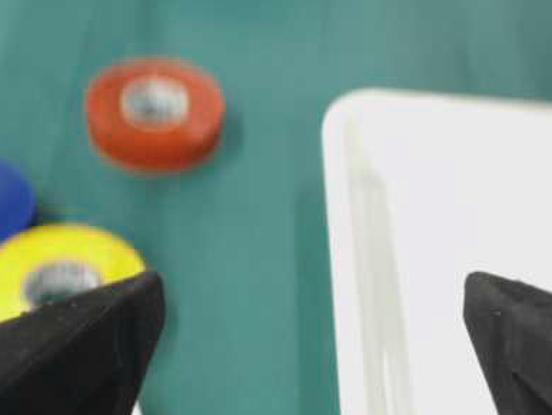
From where the picture was taken, point (278,176) is about 0.50 m away.
Relative to the camera, point (9,241) sits at a depth of 0.43 m.
Seen from the camera, point (462,122) lies at a depth of 0.50 m.
Point (262,269) is at a depth of 0.45 m.
Measured from the camera, point (180,337) is 0.42 m away.
Point (175,195) is at a depth of 0.49 m.
Judging by eye, point (512,119) is 0.50 m from the camera.
